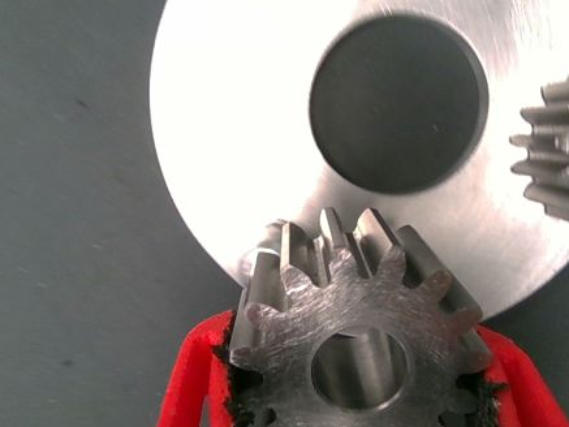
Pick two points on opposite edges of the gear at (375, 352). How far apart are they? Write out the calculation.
Physical span ≈ 3.6 cm
Edge pixels: (240, 305), (455, 381)
Apparent span = √((455 - 240)² + (381 - 305)²) = 228 px
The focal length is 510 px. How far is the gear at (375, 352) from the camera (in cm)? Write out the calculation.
Distance from the camera = focal length × physical span / apparent span = 510 × 3.6 / 228 = 8.1 cm
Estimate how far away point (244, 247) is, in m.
0.14
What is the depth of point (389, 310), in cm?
7.8
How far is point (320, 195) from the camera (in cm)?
14.2
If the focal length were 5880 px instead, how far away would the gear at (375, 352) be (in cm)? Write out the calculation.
Distance from the camera = focal length × physical span / apparent span = 5880 × 3.6 / 228 = 92.8 cm
